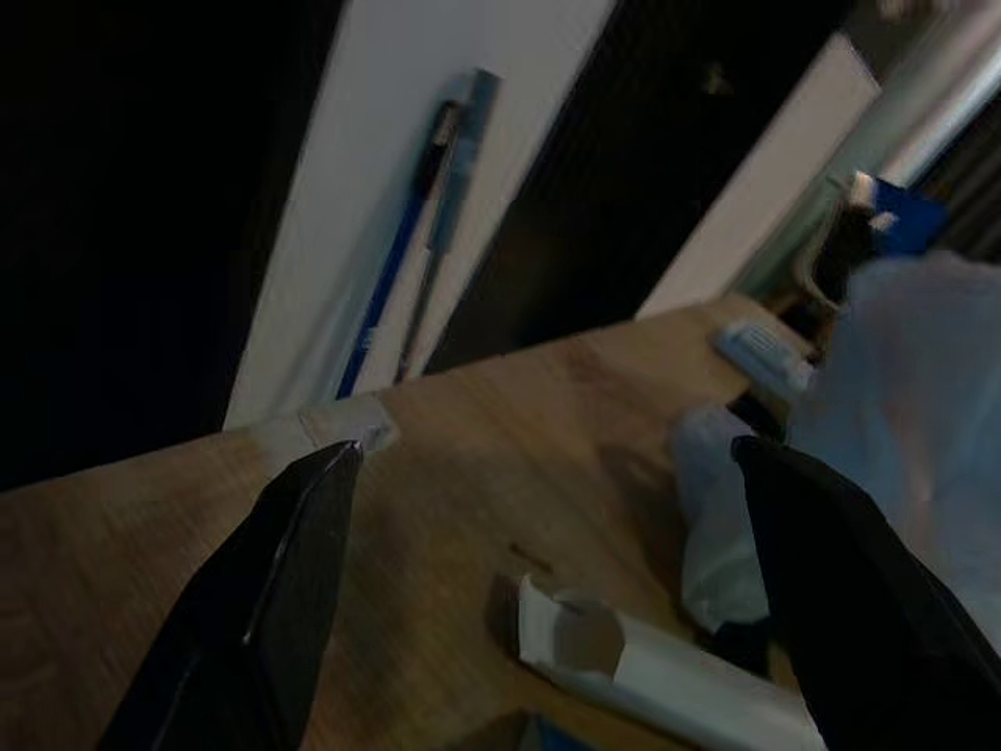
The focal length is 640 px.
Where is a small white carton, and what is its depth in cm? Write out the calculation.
Position in the image: (659, 665)
Edges: (639, 719), (676, 638)
Size in pixels = sqrt((676 - 639)^2 + (719 - 638)^2) = 89 px
Actual size: about 2.6 cm
Depth = focal length * actual size / size in pixels = 640 * 2.6 / 89 = 18.7 cm
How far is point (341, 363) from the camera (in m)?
0.843
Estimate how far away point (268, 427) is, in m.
0.223
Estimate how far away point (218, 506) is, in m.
0.190
